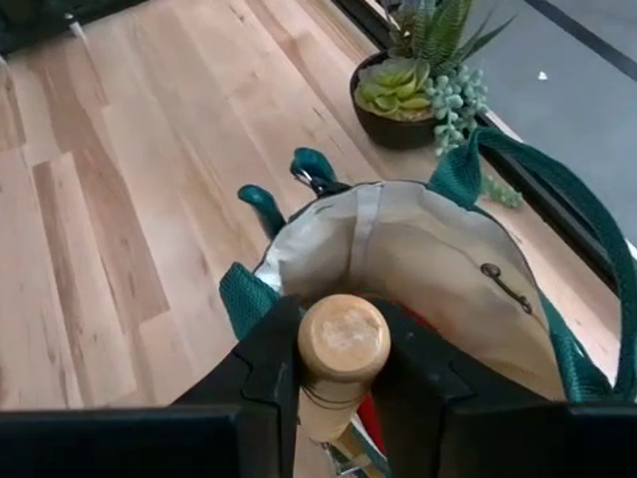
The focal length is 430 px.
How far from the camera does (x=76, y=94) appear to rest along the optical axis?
0.49 metres

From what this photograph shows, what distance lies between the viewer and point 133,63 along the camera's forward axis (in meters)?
0.52

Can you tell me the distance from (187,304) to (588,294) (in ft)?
1.05

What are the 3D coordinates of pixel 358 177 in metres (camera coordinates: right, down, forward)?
(0.038, -0.059, 0.412)

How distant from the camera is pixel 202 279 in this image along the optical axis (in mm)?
369

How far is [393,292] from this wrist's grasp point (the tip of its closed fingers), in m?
0.17

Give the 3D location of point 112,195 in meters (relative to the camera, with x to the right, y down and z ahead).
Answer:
(-0.206, -0.043, 0.419)

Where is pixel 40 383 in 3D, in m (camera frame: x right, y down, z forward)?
(-0.222, 0.115, 0.331)

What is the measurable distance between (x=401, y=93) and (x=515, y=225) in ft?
0.48

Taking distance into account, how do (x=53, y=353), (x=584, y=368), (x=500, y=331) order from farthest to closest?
(x=53, y=353), (x=500, y=331), (x=584, y=368)

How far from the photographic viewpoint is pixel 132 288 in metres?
0.37

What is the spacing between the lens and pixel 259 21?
538 millimetres

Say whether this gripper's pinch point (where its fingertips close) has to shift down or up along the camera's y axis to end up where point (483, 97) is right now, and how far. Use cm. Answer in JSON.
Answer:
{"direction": "up", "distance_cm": 13.9}

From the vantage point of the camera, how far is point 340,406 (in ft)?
0.29

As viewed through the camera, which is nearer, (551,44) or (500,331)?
(500,331)

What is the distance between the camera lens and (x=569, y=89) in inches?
63.32

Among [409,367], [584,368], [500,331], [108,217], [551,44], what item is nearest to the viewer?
[409,367]

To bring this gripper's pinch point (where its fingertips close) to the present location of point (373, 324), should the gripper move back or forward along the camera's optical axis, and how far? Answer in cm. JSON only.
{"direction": "back", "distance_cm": 2.8}

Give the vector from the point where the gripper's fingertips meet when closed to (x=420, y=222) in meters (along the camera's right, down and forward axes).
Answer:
(0.051, -0.028, 0.132)

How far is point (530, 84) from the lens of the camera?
1633 millimetres

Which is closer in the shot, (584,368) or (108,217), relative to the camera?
(584,368)

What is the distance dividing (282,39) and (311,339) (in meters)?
0.51

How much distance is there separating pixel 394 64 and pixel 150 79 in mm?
295

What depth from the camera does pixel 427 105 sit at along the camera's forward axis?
1.195 ft

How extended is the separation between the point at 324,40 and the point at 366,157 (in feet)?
0.60

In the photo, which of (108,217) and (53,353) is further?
(108,217)

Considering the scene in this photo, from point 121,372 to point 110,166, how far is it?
8.56 inches
